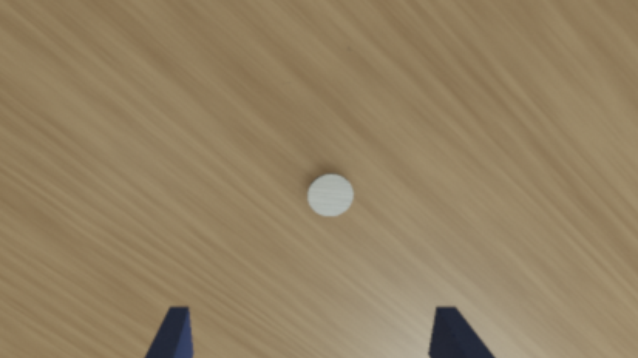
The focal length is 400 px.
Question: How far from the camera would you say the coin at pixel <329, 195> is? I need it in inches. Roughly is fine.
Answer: about 7 inches

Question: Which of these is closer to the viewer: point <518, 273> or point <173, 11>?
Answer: point <173, 11>

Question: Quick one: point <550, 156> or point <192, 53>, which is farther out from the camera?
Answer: point <550, 156>

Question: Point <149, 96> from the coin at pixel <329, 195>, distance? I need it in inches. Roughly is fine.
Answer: about 3 inches

